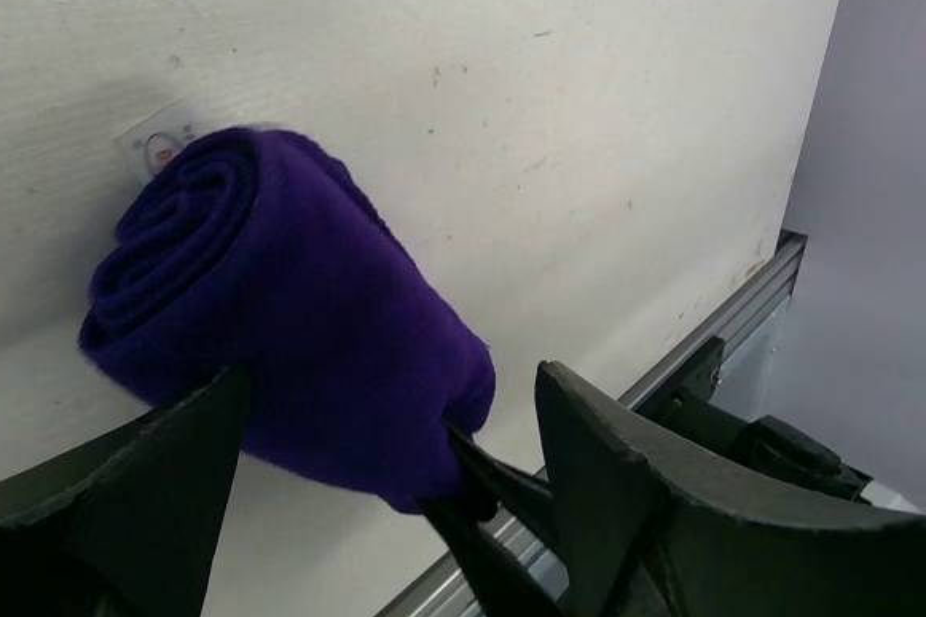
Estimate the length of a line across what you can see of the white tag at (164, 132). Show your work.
True size ≈ 2.3 cm
Edges: (127, 164), (192, 110)
Size in pixels = √((192 − 127)² + (164 − 110)²) = 85 px
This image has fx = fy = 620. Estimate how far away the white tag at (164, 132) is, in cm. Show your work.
Depth = focal length × true size / size in pixels = 620 × 2.3 / 85 = 16.8 cm
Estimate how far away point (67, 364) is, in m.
0.169
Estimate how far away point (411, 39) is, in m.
0.214
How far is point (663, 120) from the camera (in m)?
0.360
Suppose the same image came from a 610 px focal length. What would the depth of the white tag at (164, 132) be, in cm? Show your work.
Depth = focal length × true size / size in pixels = 610 × 2.3 / 85 = 16.5 cm
